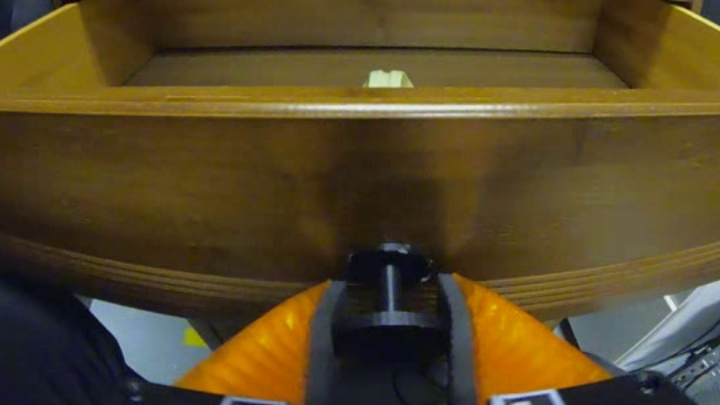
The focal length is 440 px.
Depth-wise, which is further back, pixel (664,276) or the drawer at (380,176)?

pixel (664,276)

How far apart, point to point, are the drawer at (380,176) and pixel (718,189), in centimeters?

15.0

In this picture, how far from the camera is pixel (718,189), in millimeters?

145

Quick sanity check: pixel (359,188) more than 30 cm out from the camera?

No.

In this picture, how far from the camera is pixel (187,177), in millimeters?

142

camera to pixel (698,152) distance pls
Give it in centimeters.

13.0

